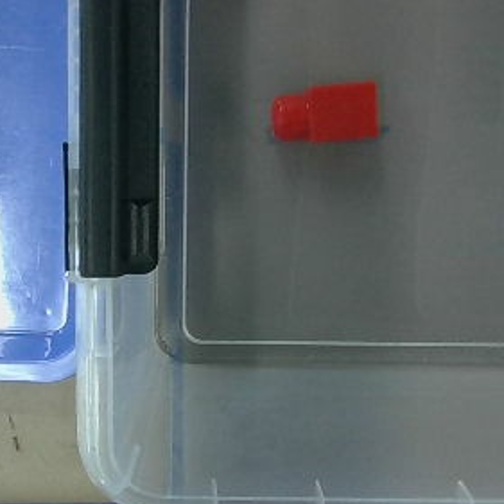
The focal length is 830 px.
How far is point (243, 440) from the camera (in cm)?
41.8
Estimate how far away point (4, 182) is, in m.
0.51
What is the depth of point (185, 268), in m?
0.51
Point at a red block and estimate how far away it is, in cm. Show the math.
Position in the image: (332, 112)
Edges: (274, 117), (378, 109)
Size in pixels = √((378 - 274)² + (117 - 109)²) = 104 px
Physical size ≈ 5.7 cm
Depth = focal length × physical size / size in pixels = 830 × 5.7 / 104 = 45.5 cm
